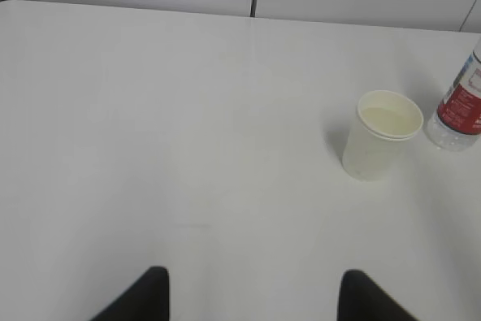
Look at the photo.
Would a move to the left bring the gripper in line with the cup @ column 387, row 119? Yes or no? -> no
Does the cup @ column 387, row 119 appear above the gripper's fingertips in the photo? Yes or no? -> Yes.
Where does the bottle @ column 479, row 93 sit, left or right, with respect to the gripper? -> With respect to the fingers, the bottle @ column 479, row 93 is located on the right.
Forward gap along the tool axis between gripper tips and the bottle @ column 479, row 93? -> Measured along the approach axis, the fingertips are short of the bottle @ column 479, row 93 by 33.4 centimeters.
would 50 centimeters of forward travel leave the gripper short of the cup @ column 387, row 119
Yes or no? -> no
